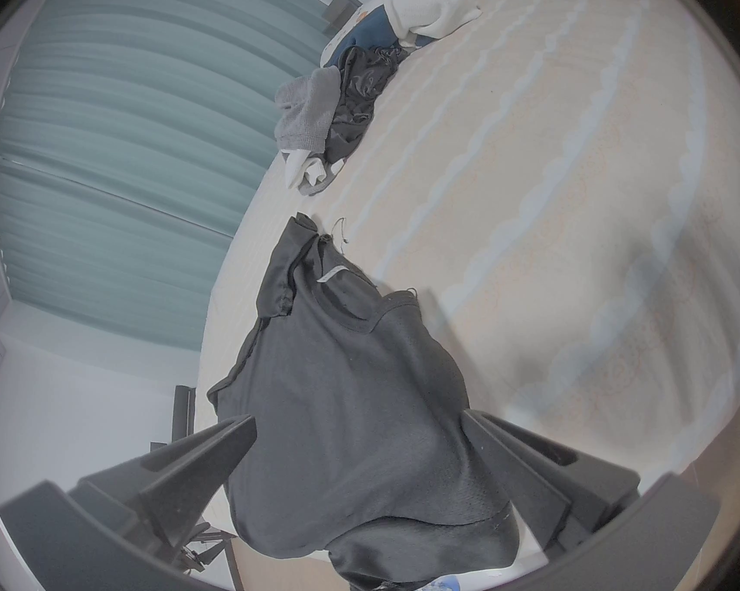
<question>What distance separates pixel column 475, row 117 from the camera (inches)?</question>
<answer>Depth: 6.5 inches.</answer>
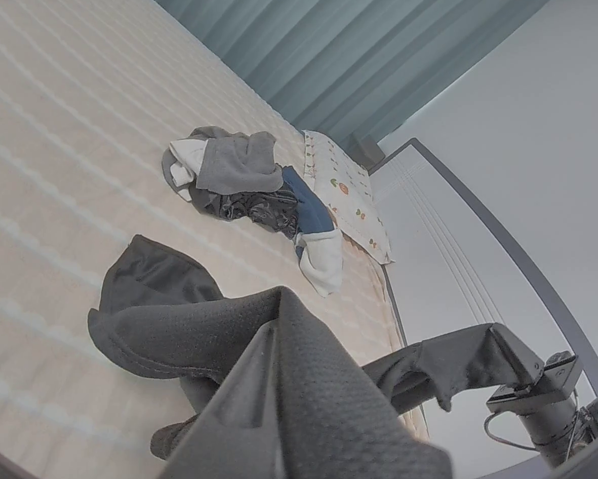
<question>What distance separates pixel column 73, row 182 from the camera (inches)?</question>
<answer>Depth: 11.2 inches.</answer>
